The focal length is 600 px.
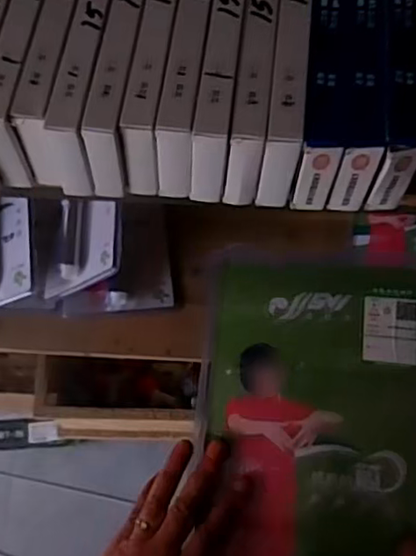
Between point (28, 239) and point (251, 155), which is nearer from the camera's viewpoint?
point (251, 155)

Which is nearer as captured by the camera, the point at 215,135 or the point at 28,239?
the point at 215,135

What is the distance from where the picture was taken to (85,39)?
1.180 ft

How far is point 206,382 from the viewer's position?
0.48 meters

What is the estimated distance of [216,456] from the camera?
0.45 meters

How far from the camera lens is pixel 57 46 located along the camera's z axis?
35.6cm

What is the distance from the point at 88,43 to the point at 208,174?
108mm

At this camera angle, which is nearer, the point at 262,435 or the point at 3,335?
the point at 262,435

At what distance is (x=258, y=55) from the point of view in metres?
0.36

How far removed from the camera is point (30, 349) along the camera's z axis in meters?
0.86

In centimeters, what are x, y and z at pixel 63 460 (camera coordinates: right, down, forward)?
(-32.5, 41.0, 133.6)

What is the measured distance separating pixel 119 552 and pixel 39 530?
1.01 metres

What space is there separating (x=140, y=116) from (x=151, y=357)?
1.884 feet

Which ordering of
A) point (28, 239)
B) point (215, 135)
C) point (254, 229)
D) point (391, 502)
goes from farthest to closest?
point (254, 229), point (28, 239), point (391, 502), point (215, 135)

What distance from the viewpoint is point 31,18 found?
0.36 meters

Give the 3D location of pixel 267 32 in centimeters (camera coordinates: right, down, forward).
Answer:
(3.6, -15.0, 36.8)

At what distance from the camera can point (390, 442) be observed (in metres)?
0.44

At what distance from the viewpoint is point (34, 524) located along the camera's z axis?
1322 mm

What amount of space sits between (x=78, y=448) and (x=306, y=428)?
1004 mm

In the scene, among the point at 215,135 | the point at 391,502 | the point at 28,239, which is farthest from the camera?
the point at 28,239

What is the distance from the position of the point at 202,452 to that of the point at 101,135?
252 millimetres

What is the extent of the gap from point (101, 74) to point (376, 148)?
6.45 inches

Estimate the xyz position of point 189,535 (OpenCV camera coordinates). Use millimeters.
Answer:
(-14, 184, 434)
